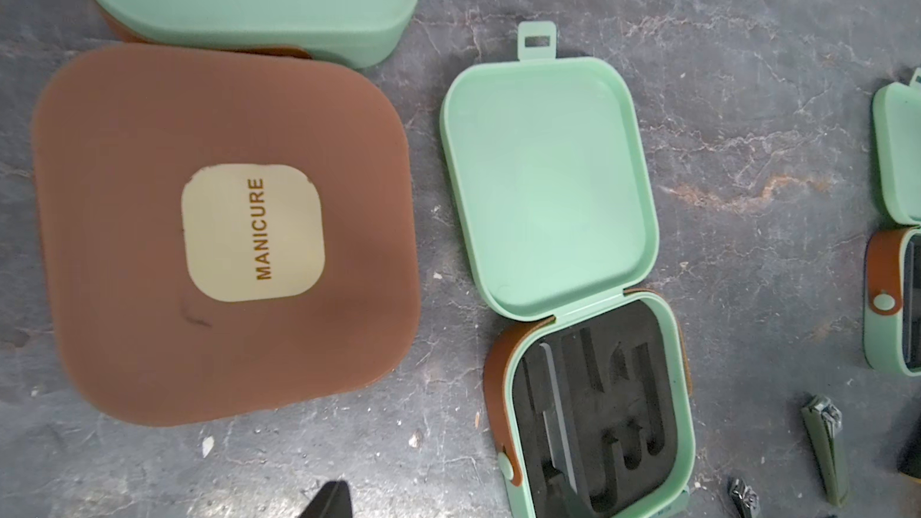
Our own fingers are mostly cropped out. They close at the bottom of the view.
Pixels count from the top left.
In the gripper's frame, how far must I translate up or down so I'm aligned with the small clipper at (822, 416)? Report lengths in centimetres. 11.3cm down.
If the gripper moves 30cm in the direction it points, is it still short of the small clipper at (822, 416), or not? No.
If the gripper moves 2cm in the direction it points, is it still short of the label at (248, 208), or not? Yes.
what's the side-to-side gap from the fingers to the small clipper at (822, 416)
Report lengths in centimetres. 26.3cm right.
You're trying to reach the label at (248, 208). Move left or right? Left.
